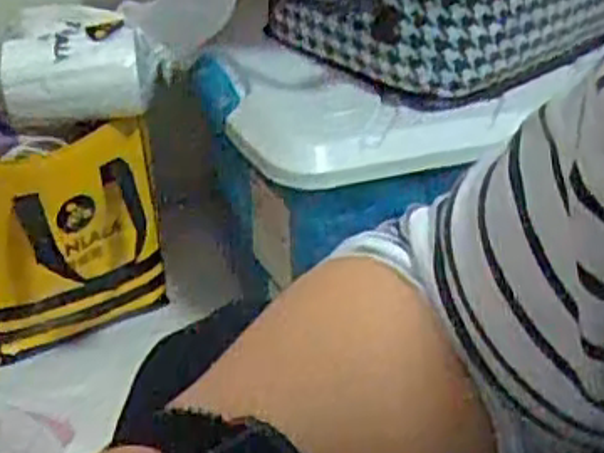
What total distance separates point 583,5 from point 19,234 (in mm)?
629

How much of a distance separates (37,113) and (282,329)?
726 mm

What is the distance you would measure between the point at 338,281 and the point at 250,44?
70.8 cm

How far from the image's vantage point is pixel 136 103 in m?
1.03

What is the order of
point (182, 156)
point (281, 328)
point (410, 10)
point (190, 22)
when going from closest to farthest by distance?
point (281, 328)
point (410, 10)
point (190, 22)
point (182, 156)

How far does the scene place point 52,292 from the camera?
100.7 centimetres

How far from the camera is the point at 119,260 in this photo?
103.8 cm

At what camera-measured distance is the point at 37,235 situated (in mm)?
969

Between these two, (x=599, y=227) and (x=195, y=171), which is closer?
(x=599, y=227)

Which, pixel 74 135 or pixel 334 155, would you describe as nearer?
pixel 334 155

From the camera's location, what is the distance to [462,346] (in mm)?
344

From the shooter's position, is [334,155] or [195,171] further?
[195,171]

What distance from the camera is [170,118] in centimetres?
106.5

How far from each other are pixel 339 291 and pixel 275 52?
715mm

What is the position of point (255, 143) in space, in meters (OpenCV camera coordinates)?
(-0.043, -0.078, 0.877)

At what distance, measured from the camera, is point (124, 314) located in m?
1.09

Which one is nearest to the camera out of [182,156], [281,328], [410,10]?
[281,328]

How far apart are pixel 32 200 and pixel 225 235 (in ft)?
1.21

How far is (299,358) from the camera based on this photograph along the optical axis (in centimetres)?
34.6

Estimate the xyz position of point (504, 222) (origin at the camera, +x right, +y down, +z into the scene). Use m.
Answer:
(0.068, -0.001, 0.319)

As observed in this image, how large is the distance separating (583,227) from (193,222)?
996 mm

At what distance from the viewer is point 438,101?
0.92 meters

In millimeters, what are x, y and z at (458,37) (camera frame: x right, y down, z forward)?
(147, -177, 875)
